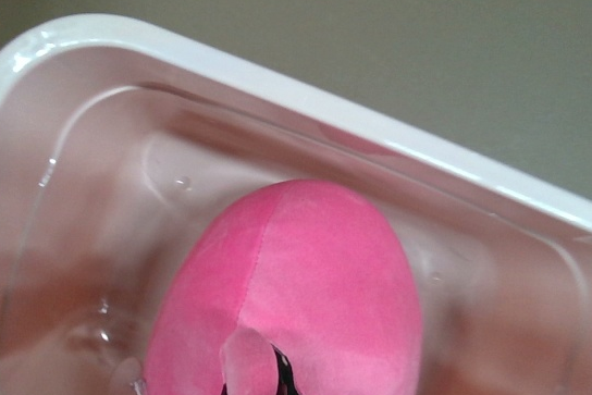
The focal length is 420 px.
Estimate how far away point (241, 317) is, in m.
0.173
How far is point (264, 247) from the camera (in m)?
0.191
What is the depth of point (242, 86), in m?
0.163
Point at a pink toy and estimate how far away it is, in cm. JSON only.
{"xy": [299, 270], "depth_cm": 19.1}
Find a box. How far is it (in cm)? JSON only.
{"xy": [111, 132], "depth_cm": 25.1}
